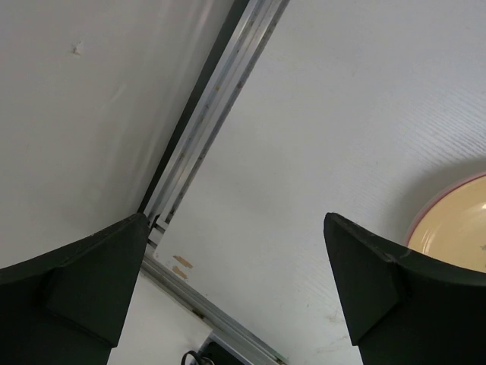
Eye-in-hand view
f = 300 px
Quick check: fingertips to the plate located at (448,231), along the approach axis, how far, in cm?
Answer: approximately 7 centimeters
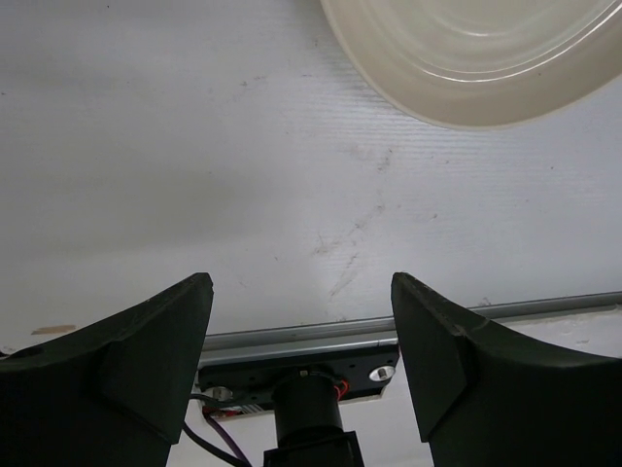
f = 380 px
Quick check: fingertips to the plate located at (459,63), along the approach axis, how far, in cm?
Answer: approximately 11 centimeters
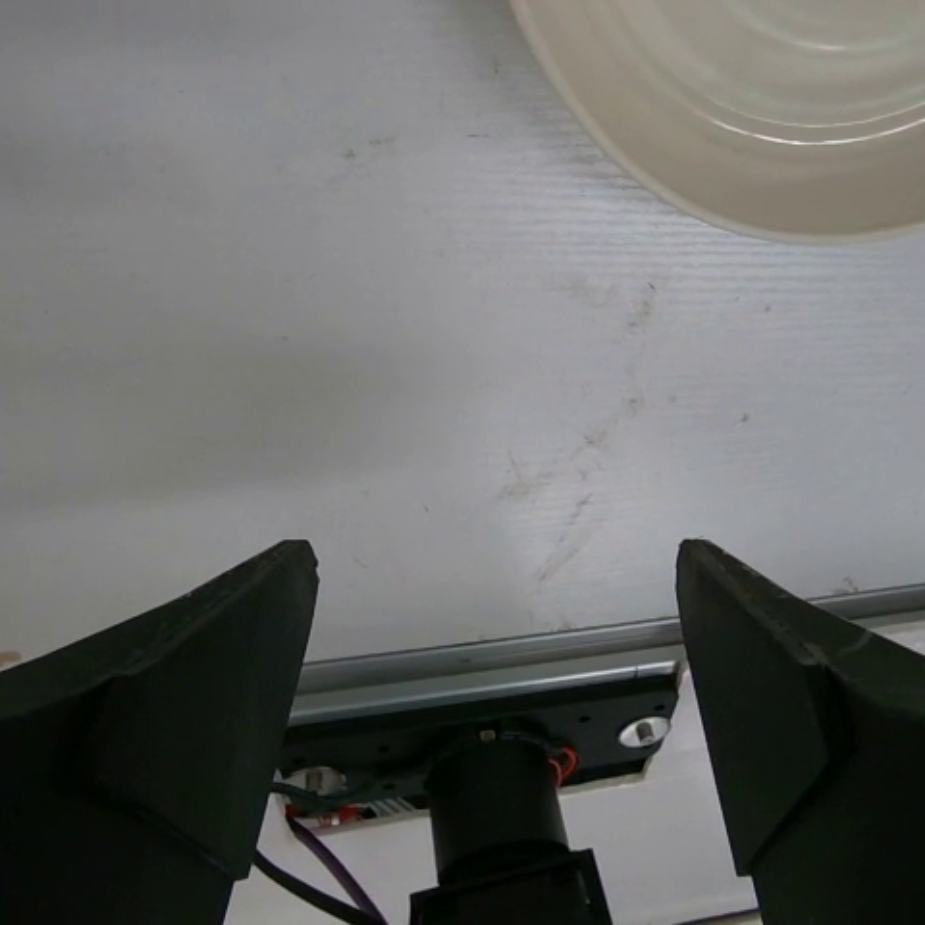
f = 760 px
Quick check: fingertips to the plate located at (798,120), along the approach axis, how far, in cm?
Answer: approximately 11 centimeters
